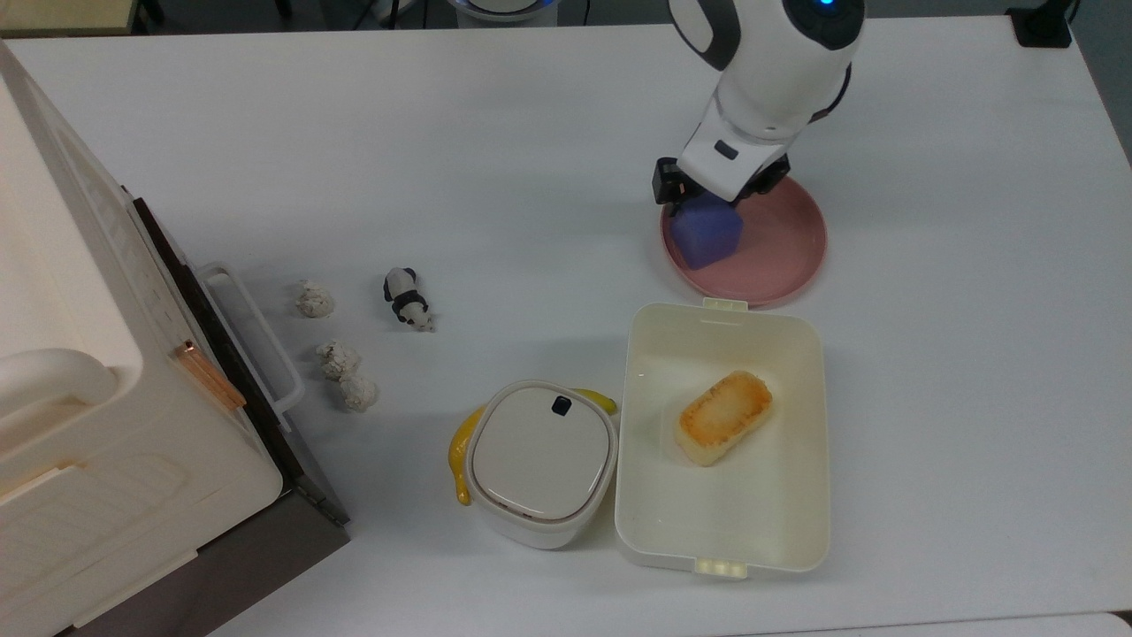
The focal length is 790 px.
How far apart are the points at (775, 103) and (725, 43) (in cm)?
6.3
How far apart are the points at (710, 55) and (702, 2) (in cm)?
4.4
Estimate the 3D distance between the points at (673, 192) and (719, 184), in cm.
16.3
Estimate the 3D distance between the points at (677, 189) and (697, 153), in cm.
16.3
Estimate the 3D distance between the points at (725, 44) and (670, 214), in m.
0.280
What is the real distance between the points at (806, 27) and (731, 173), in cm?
15.2
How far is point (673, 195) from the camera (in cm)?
86.4
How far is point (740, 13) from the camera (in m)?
0.622
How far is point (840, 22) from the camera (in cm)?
58.2
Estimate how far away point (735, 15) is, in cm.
62.5
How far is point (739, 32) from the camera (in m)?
0.629
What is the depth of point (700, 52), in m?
0.667
